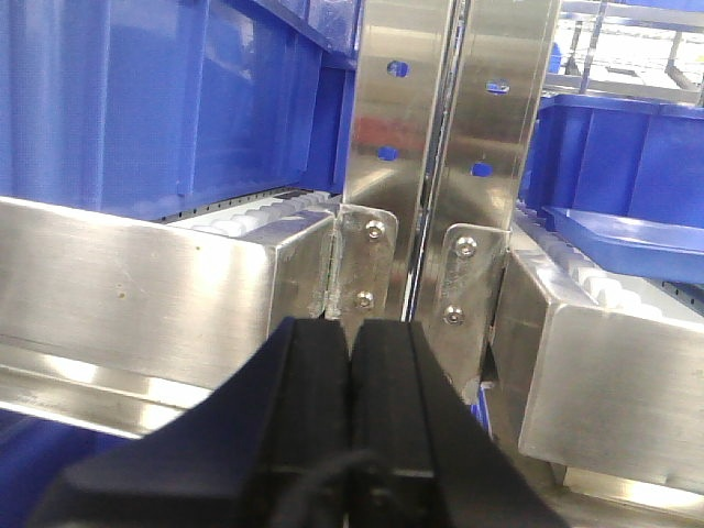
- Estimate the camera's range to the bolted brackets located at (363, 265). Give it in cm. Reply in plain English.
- The depth of the bolted brackets located at (363, 265) is 35.1 cm.
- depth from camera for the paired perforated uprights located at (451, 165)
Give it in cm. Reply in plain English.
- The paired perforated uprights located at (451, 165) sits 31.9 cm from the camera.
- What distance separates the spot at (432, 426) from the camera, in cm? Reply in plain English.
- The depth of the spot at (432, 426) is 7.7 cm.
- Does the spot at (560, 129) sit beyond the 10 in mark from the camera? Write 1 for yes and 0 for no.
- 1
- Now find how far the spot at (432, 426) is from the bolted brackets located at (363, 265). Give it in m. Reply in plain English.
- Straight-line distance, the bolted brackets located at (363, 265) to the spot at (432, 426): 0.274 m.
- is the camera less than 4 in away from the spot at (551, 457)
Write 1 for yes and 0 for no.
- 0
